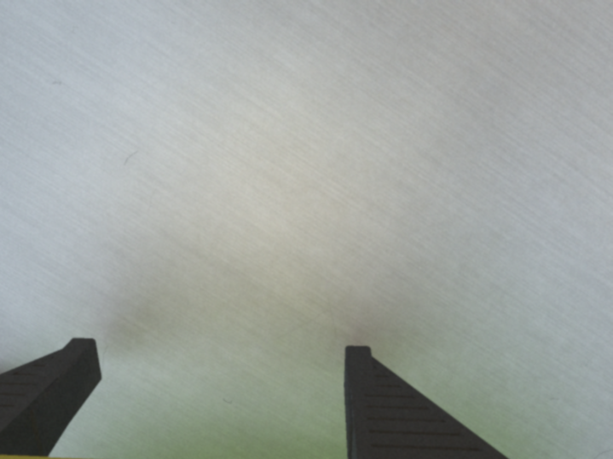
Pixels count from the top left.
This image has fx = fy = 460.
Quick one: depth of the surface at [236, 96]? (in centimetres) A rough figure will do. Roughly 11 cm.
Quick check: how far is the surface at [222, 192] from the surface at [64, 9]? (in centimetres) A rough figure will do. Roughly 6 cm.
Camera-wise, the surface at [337, 169] or the surface at [3, 330], which is closer? The surface at [337, 169].
